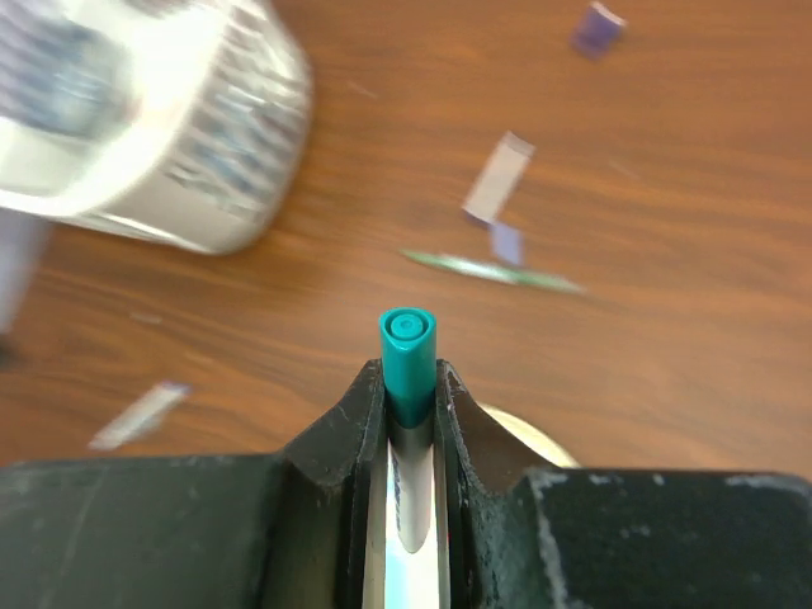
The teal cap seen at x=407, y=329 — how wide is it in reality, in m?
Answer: Somewhere near 0.012 metres.
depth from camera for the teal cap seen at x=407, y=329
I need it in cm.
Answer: It's about 10.8 centimetres away.
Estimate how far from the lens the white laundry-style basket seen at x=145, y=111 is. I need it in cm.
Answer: That's 52.3 centimetres.
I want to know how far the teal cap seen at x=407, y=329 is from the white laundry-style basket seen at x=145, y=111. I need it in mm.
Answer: Straight line: 548 millimetres.
